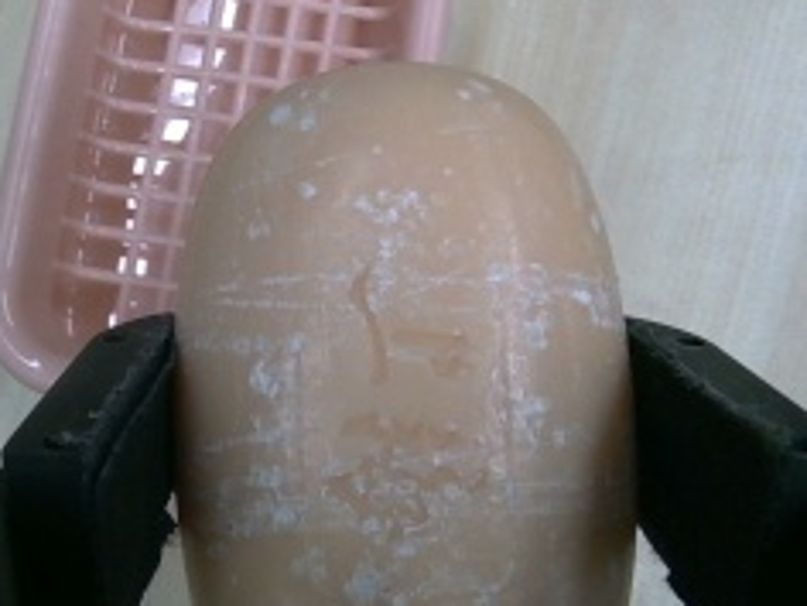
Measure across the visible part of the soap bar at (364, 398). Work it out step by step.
Physical size ~ 5.2 cm
Edges: (176, 398), (627, 398)
Apparent size = 627 - 176 = 451 px
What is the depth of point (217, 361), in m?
0.082
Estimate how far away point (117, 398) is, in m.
0.075
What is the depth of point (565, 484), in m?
0.078
